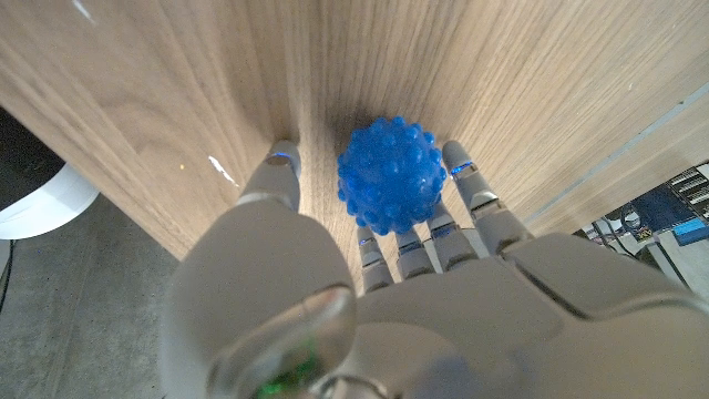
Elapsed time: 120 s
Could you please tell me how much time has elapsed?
120 seconds

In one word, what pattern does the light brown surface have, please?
Woodgrain

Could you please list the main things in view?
Robotic hand, blue bumpy ball, wood-grain surface, grey floor

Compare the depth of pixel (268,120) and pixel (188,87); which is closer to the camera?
pixel (188,87)

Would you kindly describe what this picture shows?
A robotic hand is reaching around a blue ball covered in bumps on a light brown wood-grain surface.

